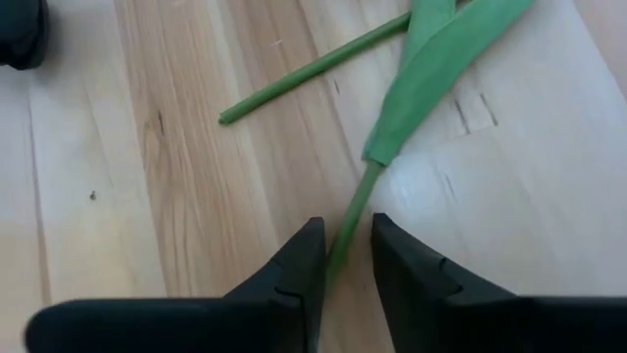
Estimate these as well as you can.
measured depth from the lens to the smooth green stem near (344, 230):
10 cm
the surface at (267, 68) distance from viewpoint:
11 cm
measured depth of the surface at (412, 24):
10 cm
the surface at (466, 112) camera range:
10 cm
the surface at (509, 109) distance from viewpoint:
10 cm
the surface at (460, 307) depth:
5 cm
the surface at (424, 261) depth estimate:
7 cm
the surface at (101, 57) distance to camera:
12 cm
